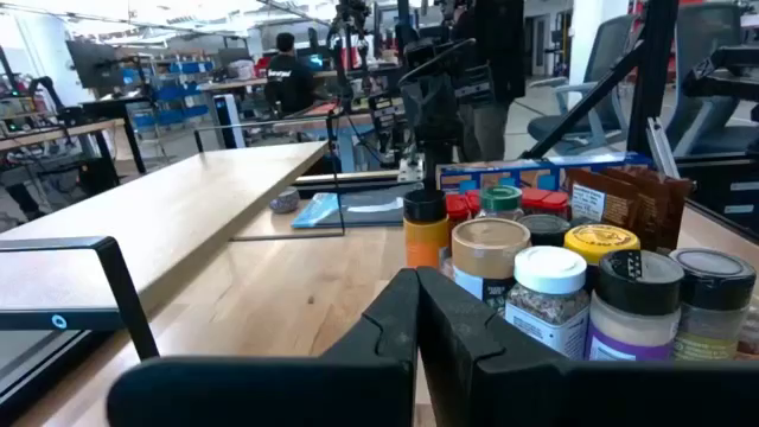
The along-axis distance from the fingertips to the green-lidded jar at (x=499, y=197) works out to two hundred sixty-four millimetres.
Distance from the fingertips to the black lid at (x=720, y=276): two hundred twenty-four millimetres.
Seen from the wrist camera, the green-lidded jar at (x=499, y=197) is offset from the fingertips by one hundred five millimetres right.
